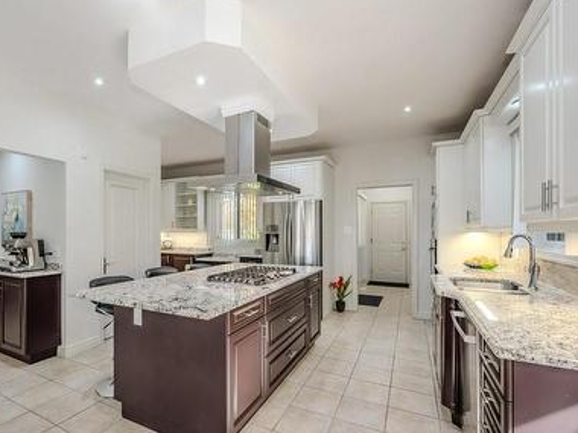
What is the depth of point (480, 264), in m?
2.946
